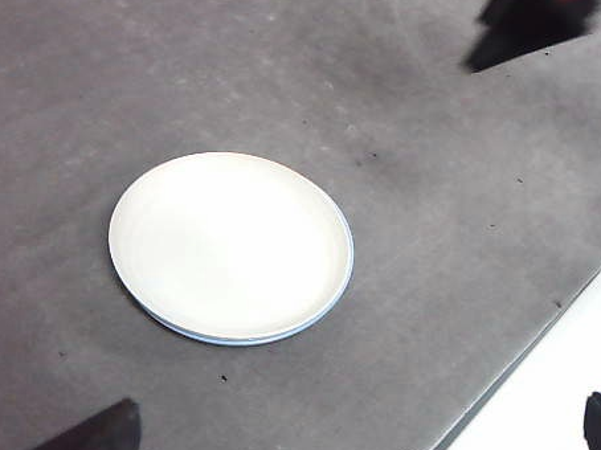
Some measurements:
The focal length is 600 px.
camera to the white plate seen at (232, 248) distance pls
53.7 centimetres
Do you need to move left to be aligned with the white plate seen at (232, 248)? Yes or no?
yes
